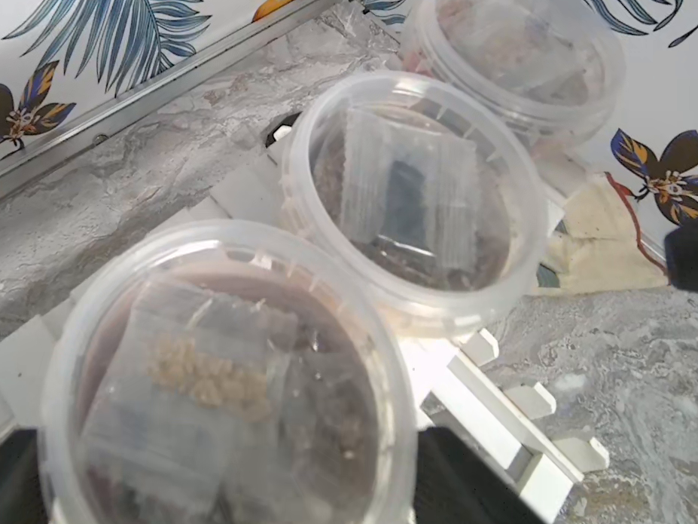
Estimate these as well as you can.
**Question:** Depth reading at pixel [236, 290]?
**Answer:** 0.113 m

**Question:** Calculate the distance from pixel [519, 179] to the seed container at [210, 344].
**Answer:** 0.093 m

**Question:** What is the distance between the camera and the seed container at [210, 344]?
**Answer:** 0.103 m

